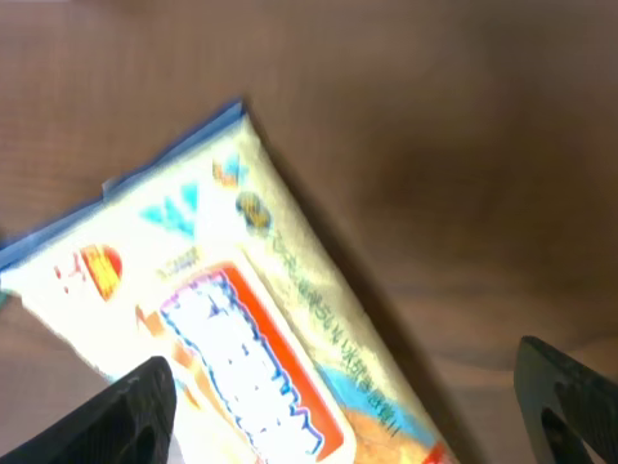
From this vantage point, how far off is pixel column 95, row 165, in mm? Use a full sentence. Looking through the camera, pixel column 95, row 165 is about 240 mm away.
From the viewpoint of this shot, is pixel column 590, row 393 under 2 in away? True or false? false
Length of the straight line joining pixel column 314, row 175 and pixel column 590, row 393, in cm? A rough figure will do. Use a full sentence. The distance from pixel column 314, row 175 to pixel column 590, row 393 is 18 cm.
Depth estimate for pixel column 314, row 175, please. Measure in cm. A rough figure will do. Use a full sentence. Pixel column 314, row 175 lies at roughly 23 cm from the camera.
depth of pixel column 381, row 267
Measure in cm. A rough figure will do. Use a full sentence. The camera is separated from pixel column 381, row 267 by 22 cm.
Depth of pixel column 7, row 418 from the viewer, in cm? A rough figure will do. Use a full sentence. In this image, the depth of pixel column 7, row 418 is roughly 22 cm.
